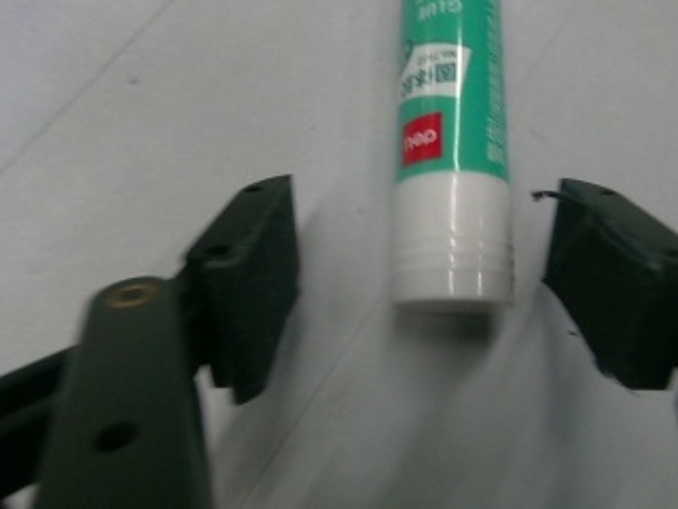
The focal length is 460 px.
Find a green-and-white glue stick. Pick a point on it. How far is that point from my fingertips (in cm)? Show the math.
Where the fingertips would meet: at (414, 234), depth: about 10.8 cm
Green-and-white glue stick: at (452, 196), depth: about 8.9 cm
Ahead = object depth - fingertip depth = 8.9 - 10.8 = -1.9 cm
Right of the fingertips: about 0.7 cm
Down from the fingertips: about -0.7 cm
Straight-line distance = sqrt(ahead^2 + right^2 + down^2) = sqrt((-1.9)^2 + 0.7^2 + (-0.7)^2) = 2.1 cm
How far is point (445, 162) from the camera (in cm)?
9.1
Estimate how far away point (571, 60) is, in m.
0.129
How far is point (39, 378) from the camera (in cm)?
6.4
